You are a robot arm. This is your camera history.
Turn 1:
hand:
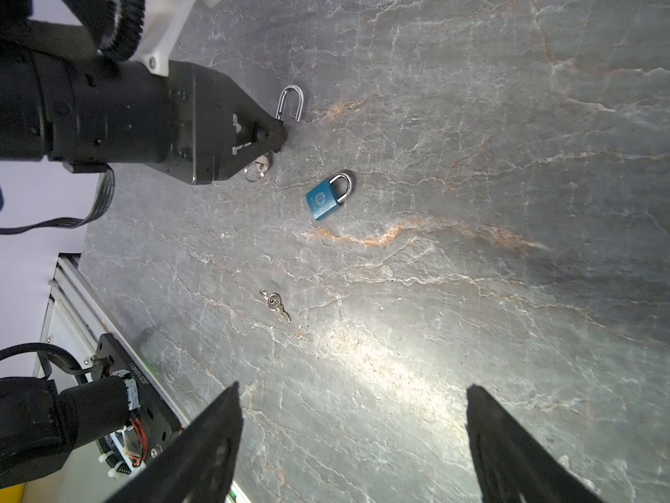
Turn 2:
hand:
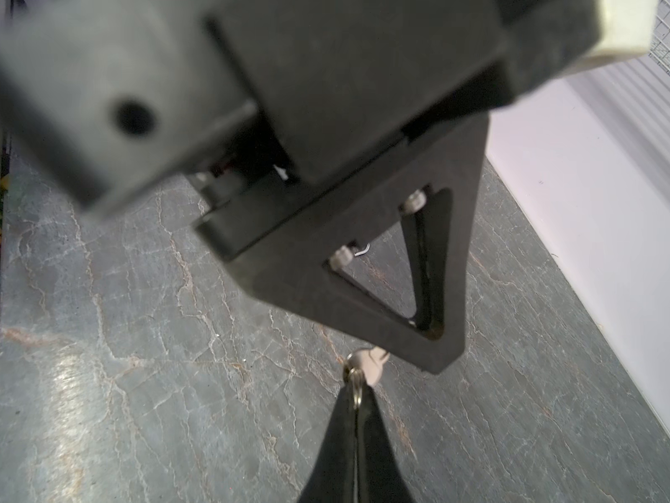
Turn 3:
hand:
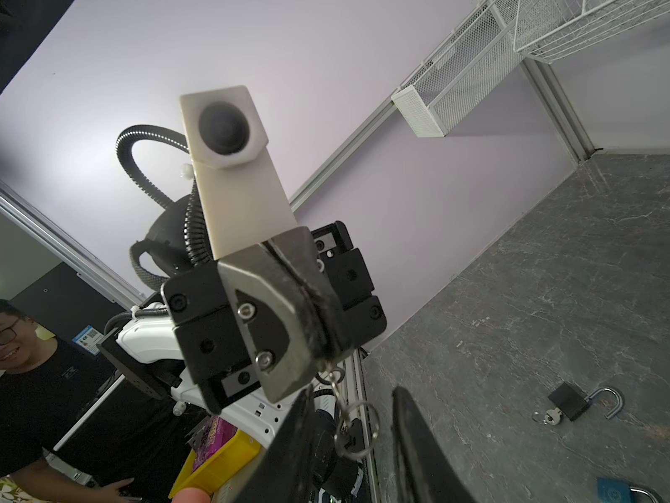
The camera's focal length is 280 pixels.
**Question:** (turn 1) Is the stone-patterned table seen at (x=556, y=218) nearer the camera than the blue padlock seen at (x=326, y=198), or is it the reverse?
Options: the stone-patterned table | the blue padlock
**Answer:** the stone-patterned table

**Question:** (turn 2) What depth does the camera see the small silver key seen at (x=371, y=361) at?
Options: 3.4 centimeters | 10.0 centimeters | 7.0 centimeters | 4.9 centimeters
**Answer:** 10.0 centimeters

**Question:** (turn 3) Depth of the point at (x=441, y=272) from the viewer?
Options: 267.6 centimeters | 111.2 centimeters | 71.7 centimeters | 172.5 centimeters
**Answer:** 71.7 centimeters

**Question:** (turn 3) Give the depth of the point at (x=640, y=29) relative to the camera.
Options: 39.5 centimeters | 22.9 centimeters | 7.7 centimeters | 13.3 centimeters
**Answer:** 39.5 centimeters

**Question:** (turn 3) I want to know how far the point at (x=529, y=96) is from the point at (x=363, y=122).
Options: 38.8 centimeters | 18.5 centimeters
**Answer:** 38.8 centimeters

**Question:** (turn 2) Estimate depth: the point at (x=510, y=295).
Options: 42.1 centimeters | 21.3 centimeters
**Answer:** 42.1 centimeters

